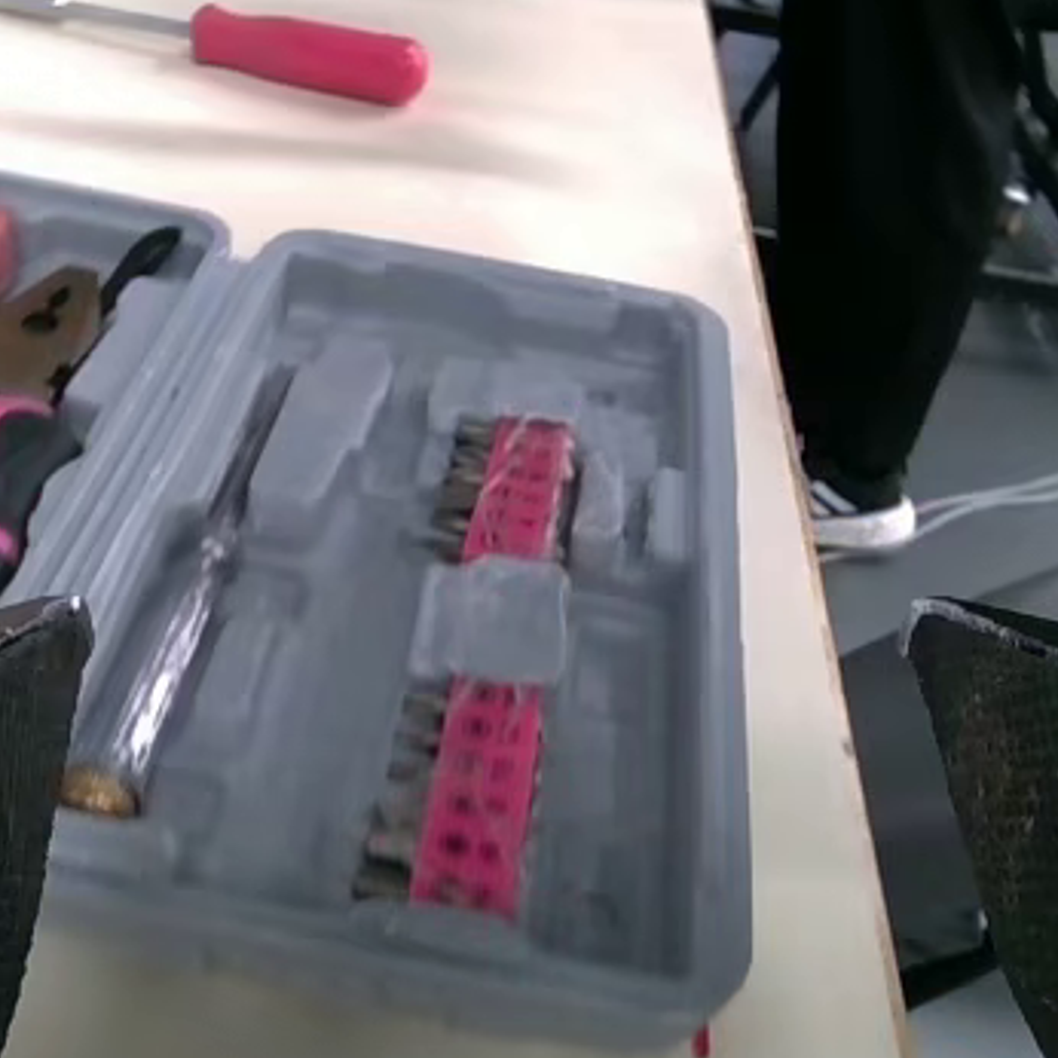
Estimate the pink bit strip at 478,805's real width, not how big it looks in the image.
1.7 centimetres
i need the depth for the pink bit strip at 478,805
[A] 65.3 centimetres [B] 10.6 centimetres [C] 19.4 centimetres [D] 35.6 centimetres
[C]
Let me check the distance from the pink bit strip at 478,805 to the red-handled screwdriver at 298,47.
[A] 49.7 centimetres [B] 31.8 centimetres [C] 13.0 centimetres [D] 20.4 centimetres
[B]
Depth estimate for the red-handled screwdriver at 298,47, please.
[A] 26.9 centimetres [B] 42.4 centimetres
[B]
